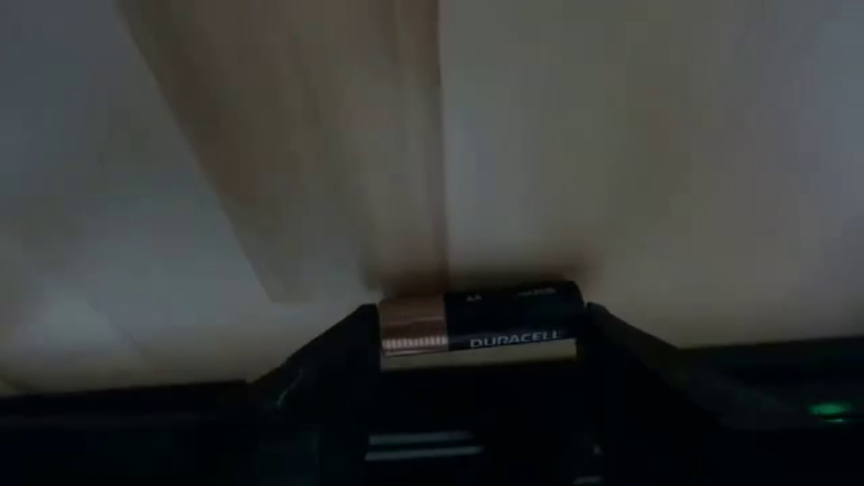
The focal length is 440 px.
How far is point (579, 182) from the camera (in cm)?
8.6
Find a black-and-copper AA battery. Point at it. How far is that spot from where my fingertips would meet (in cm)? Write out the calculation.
Where the fingertips would meet: at (477, 320), depth: about 10.9 cm
Black-and-copper AA battery: at (523, 315), depth: about 9.9 cm
Ahead = object depth - fingertip depth = 9.9 - 10.9 = -1.0 cm
Right of the fingertips: about 0.9 cm
Down from the fingertips: about -0.3 cm
Total distance = sqrt(ahead^2 + right^2 + down^2) = sqrt((-1.0)^2 + 0.9^2 + (-0.3)^2) = 1.4 cm
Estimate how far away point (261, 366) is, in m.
0.134
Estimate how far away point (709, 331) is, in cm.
12.6
